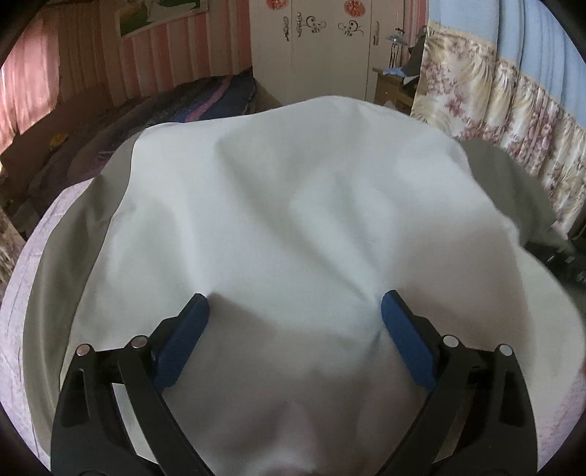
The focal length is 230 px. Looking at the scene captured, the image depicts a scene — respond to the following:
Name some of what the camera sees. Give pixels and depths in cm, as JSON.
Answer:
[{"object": "white wardrobe", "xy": [322, 48], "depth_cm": 165.9}, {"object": "small wooden stand", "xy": [396, 84], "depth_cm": 122.3}]

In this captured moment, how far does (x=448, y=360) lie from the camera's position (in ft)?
0.18

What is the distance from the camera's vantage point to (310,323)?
0.347 ft

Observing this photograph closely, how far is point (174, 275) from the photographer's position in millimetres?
119

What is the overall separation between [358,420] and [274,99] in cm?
249.4

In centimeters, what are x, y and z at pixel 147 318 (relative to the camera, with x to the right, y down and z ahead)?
(-8.2, 4.7, 10.2)

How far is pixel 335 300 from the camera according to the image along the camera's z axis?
0.11m

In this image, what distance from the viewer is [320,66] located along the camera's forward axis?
1.81 meters

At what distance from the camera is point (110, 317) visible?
0.319 feet

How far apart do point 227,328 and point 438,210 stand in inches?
6.13

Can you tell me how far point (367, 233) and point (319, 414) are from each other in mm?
104

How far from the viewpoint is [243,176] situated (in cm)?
14.2

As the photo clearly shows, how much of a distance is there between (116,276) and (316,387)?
0.14 m

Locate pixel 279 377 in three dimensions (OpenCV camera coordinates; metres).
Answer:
(-0.007, 0.066, 0.090)

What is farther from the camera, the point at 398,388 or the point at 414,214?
the point at 414,214

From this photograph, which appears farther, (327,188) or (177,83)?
(177,83)

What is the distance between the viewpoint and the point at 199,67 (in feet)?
6.83

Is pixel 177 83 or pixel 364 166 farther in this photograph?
pixel 177 83
